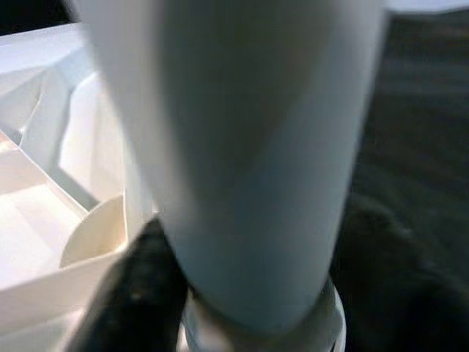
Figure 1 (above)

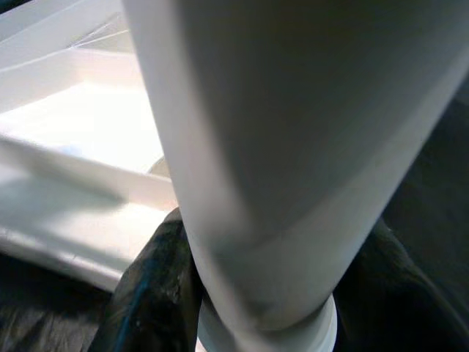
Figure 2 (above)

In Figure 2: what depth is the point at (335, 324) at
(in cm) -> 7.1 centimetres
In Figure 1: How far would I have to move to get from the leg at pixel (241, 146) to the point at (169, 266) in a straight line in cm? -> 2.9 centimetres
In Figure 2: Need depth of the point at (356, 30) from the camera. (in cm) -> 3.4 centimetres
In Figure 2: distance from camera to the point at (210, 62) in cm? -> 3.8 centimetres
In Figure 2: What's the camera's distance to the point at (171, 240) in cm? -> 6.5 centimetres
